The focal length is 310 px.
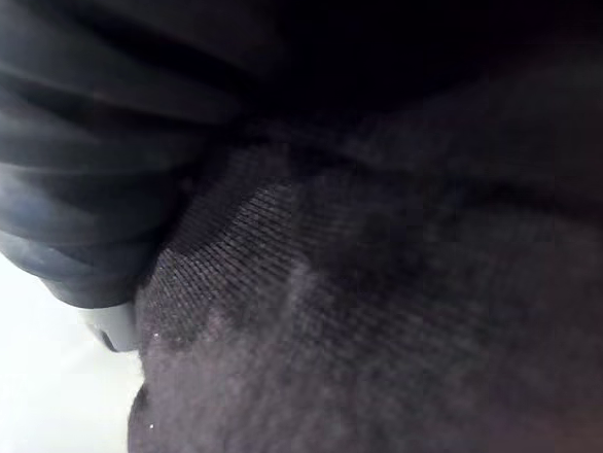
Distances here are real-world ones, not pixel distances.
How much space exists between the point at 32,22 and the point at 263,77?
32 millimetres

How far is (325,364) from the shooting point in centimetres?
6.8

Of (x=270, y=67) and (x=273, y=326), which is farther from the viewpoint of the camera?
(x=273, y=326)

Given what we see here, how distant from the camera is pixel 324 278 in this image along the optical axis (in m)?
0.07

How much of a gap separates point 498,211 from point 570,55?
4.0 cm

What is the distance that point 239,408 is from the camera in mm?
76

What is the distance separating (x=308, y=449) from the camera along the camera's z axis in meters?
0.06

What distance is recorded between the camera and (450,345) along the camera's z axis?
6.6 centimetres

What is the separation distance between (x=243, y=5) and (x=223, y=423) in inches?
3.51

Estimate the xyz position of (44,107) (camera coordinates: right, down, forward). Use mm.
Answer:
(-39, -18, 46)

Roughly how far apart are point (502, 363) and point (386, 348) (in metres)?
0.02

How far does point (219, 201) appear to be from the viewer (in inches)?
2.44

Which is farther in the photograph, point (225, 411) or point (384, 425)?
point (225, 411)

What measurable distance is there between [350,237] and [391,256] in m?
0.02

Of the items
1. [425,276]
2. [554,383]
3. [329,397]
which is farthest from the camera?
[425,276]

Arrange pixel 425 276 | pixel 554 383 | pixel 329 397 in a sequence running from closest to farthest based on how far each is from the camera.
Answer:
pixel 554 383
pixel 329 397
pixel 425 276

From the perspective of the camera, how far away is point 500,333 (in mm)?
62

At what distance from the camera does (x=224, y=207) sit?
62mm

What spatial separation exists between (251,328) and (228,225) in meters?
0.03

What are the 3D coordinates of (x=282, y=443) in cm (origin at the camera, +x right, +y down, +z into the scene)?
(-0.4, 4.7, 6.5)

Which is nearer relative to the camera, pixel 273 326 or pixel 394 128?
pixel 394 128

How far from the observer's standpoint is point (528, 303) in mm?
72

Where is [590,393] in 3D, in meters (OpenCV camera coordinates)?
(0.032, 0.018, 0.035)
